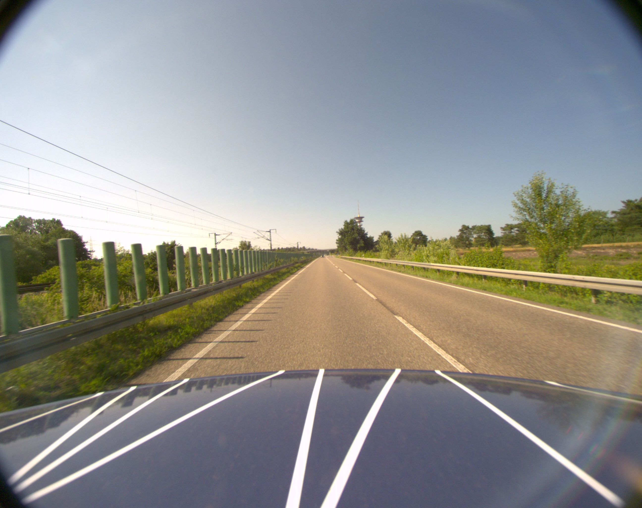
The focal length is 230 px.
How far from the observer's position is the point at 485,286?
9.78 m

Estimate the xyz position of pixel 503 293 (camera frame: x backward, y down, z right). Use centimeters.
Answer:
(-825, 136, 665)

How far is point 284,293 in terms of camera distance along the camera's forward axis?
992 cm

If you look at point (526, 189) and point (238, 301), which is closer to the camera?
point (238, 301)

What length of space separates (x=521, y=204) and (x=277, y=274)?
577 inches

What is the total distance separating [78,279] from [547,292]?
52.1ft

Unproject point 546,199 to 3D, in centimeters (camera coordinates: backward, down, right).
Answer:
(-931, -234, 926)

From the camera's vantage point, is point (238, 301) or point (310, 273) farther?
point (310, 273)

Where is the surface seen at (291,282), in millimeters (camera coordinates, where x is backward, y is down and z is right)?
(-13517, 1576, -1831)

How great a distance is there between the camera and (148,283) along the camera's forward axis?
8.42 meters

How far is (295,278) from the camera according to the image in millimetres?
16024

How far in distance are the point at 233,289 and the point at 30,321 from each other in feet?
15.8

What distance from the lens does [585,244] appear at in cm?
805

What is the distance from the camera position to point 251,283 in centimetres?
1102

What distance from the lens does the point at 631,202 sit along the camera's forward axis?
245 ft

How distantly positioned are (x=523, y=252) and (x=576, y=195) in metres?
66.1

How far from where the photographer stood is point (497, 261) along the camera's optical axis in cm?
1187

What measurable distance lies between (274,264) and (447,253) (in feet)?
43.1

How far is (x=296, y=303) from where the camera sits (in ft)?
25.5

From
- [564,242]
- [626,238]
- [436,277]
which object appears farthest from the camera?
[626,238]

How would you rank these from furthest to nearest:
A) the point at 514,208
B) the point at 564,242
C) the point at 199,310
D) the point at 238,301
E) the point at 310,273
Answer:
the point at 310,273 > the point at 514,208 > the point at 564,242 > the point at 238,301 > the point at 199,310

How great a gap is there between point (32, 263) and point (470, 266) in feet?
350

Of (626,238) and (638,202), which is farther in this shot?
(638,202)
